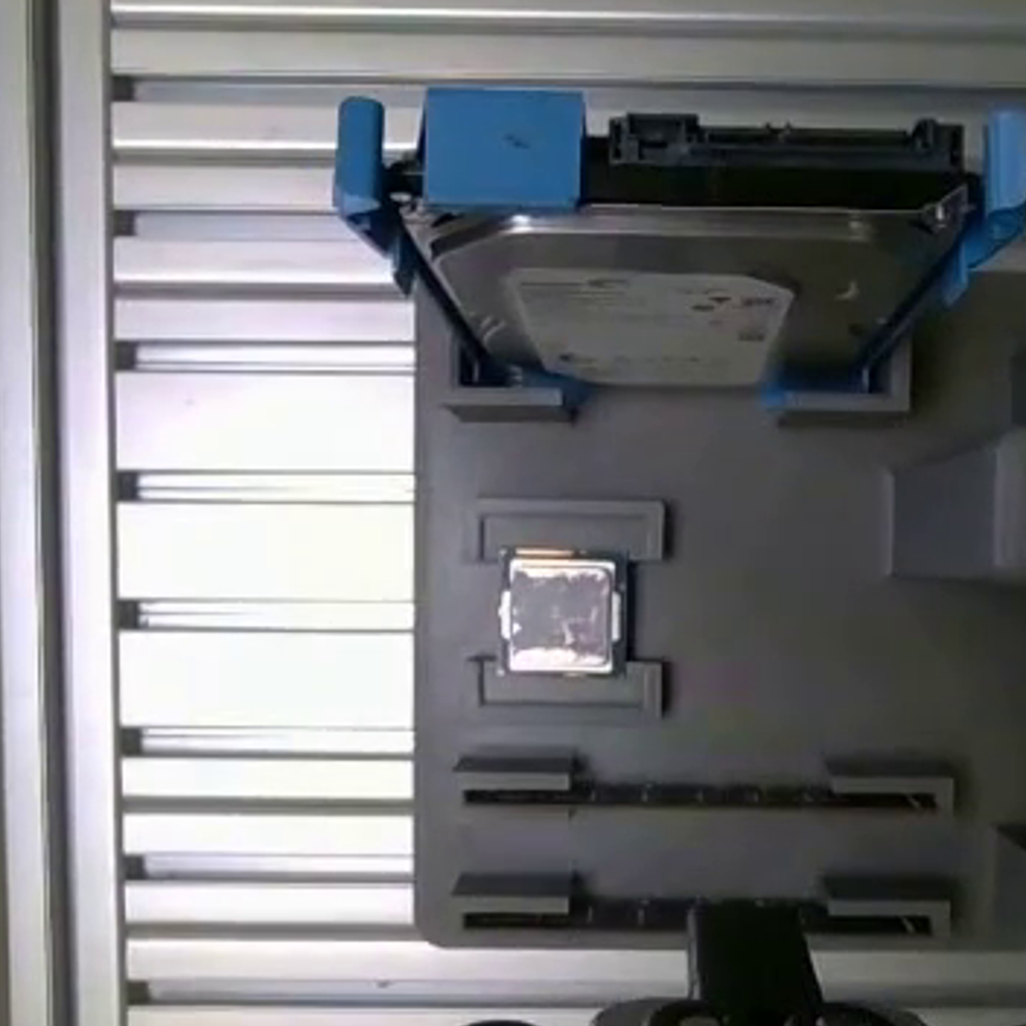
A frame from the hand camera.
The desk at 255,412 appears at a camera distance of 35.0 cm.
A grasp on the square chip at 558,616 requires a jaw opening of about 3.5 cm.
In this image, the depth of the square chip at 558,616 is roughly 33.4 cm.
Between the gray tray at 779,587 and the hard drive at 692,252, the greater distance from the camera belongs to the gray tray.
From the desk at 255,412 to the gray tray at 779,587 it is 16.8 cm.
